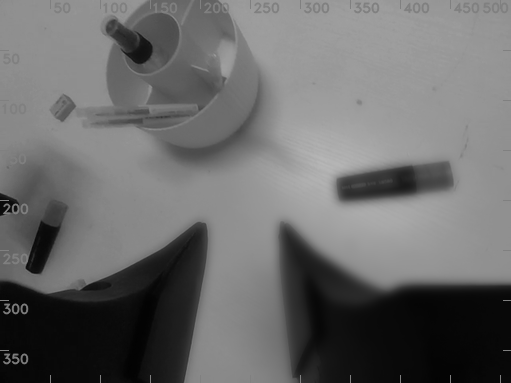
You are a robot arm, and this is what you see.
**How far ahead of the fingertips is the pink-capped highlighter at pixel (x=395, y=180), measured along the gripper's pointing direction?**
12.0cm

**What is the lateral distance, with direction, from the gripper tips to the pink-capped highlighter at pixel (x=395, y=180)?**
right 14.0cm

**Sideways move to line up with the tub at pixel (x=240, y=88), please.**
left 1.0cm

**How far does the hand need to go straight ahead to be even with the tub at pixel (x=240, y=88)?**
19.3cm

